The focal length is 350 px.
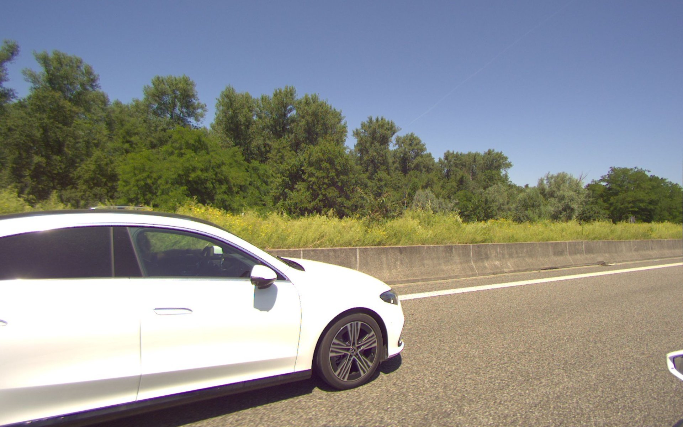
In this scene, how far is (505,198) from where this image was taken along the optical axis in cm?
6651

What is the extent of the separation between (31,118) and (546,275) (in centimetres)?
5803

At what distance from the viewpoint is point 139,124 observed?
66.6 meters

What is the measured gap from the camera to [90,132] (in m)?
50.8

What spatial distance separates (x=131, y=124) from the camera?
65.2 m

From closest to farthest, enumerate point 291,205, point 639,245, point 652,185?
point 639,245
point 291,205
point 652,185

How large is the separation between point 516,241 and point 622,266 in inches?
152

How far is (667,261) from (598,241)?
7.91 feet

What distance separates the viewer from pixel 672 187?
78.9 m

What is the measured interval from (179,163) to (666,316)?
32700 millimetres

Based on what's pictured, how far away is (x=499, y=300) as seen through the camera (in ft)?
20.8

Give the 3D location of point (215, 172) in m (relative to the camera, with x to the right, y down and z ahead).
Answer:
(-13.02, -4.20, 35.46)

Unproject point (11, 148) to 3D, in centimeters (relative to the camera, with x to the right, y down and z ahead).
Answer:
(-4380, -849, 4615)

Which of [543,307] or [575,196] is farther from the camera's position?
[575,196]

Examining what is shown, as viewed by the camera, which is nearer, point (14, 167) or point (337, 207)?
point (337, 207)

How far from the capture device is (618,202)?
6943 centimetres

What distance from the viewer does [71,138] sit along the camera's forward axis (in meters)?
47.0

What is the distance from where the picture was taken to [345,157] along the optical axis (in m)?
34.9

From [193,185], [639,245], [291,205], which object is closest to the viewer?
[639,245]

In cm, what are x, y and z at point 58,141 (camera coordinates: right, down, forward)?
(-4069, -1026, 4985)

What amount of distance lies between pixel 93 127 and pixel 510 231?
57.5 m

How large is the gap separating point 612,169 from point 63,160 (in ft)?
314

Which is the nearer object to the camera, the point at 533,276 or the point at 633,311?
the point at 633,311
